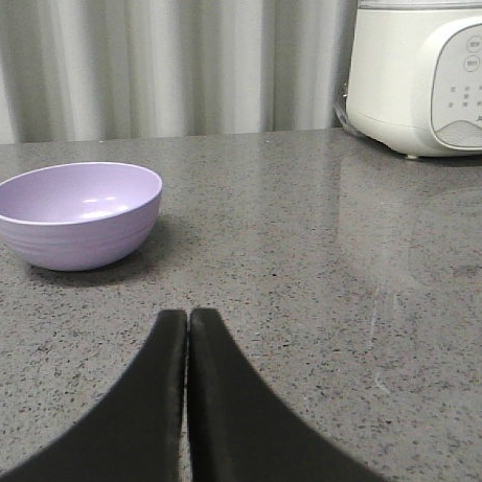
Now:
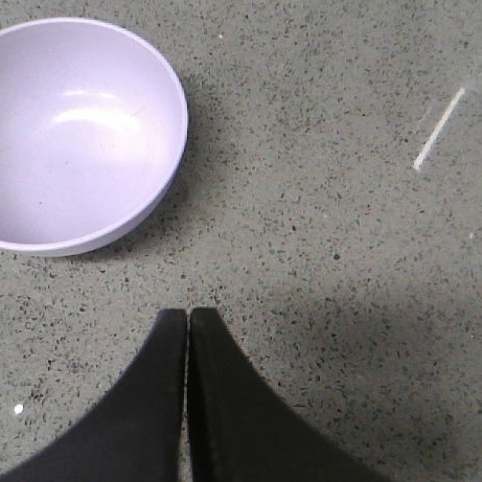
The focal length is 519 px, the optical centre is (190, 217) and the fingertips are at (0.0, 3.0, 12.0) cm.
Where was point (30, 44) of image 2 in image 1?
[69, 174]
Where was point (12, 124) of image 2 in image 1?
[47, 211]
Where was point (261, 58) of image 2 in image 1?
[213, 206]
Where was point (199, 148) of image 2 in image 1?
[172, 239]
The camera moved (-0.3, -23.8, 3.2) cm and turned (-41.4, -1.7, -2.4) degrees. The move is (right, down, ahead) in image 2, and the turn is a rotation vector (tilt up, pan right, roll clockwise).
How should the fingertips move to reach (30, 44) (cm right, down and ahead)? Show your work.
Same point in image 1: (69, 174)
Lens distortion: small
Without the rotation = (69, 174) rotated by (41.4, 1.7, 2.4) degrees = (50, -329)
Shift in y = -329 - 44 = -373 px
Pixels from centre = -329 - 217 = -546 px
Depth = (focal length * move down - pixels from centre * move ahead) / shift = (519 * (-23.8) - (-546) * 3.2) / (-373) = (-12352.2 - (-1747.2)) / (-373) = -10605 / (-373) = 28.4 cm
Right of the camera = (x - centre x) * depth / focal length = (30 - 190) * 28.4 / 519 = -8.8 cm
Down from the camera = (y - centre y) * depth / focal length = (44 - 217) * 28.4 / 519 = -9.5 cm
Offset = (right, down, depth) - fingertips = (-8.8, -9.5, 28.4) - (0.0, 3.0, 12.0) = (-8.8, -12.5, 16.4) cm
Between the fingers? no
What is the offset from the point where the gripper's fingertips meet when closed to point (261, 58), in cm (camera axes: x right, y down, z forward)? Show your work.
Same point in image 1: (213, 206)
Lens distortion: small
Without the rotation = (213, 206) rotated by (41.4, 1.7, 2.4) degrees = (251, -259)
Shift in y = -259 - 58 = -317 px
Pixels from centre = -259 - 217 = -476 px
Depth = (focal length * move down - pixels from centre * move ahead) / shift = (519 * (-23.8) - (-476) * 3.2) / (-317) = (-12352.2 - (-1523.2)) / (-317) = -10829 / (-317) = 34.2 cm
Right of the camera = (x - centre x) * depth / focal length = (261 - 190) * 34.2 / 519 = 4.7 cm
Down from the camera = (y - centre y) * depth / focal length = (58 - 217) * 34.2 / 519 = -10.5 cm
Offset = (right, down, depth) - fingertips = (4.7, -10.5, 34.2) - (0.0, 3.0, 12.0) = (4.7, -13.5, 22.2) cm
Between the fingers? no
